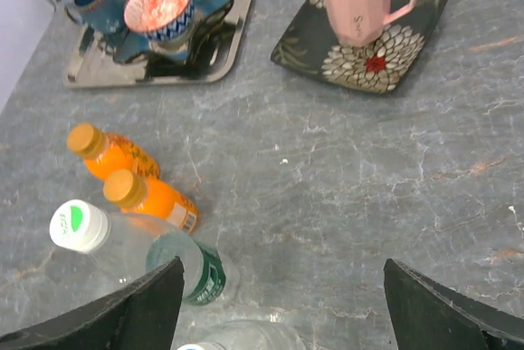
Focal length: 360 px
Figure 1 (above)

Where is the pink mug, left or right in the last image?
Right.

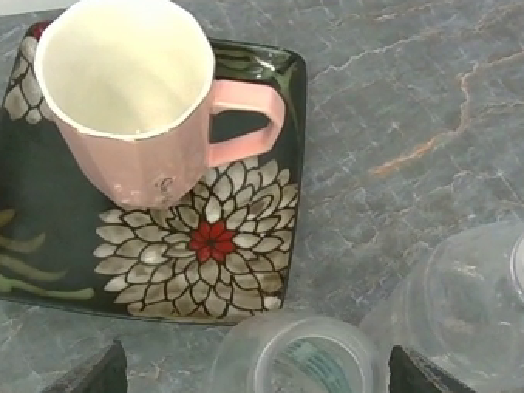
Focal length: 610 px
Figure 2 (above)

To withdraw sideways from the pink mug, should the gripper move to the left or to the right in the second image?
Right.

